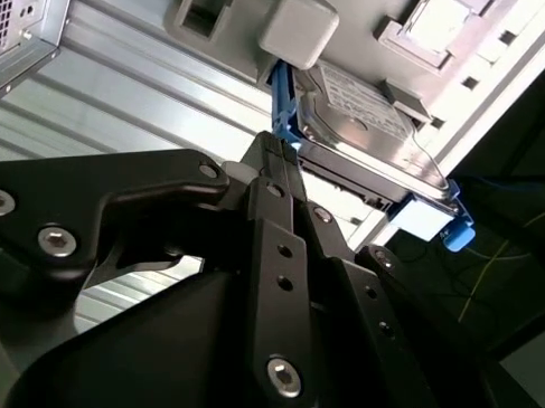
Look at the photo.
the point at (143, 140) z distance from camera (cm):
38
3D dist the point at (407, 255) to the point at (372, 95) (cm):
128
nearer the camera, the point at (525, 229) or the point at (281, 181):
point at (281, 181)
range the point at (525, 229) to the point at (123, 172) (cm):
159
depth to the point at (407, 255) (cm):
152
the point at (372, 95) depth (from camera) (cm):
32
